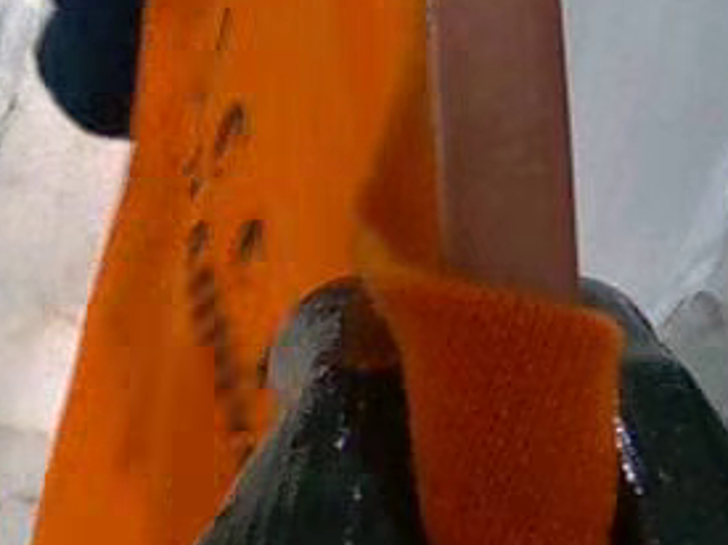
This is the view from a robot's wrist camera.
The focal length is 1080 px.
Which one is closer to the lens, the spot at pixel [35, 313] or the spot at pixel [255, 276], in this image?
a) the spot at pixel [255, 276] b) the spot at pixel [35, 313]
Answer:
a
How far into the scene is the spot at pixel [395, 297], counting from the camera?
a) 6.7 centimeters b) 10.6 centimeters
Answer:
a
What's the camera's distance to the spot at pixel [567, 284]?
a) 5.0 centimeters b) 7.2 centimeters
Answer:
b
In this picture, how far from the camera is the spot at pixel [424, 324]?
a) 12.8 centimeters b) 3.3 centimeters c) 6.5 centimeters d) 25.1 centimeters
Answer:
c
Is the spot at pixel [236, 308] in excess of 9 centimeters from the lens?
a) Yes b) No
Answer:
a
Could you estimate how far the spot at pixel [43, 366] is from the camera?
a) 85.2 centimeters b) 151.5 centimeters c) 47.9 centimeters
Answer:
a
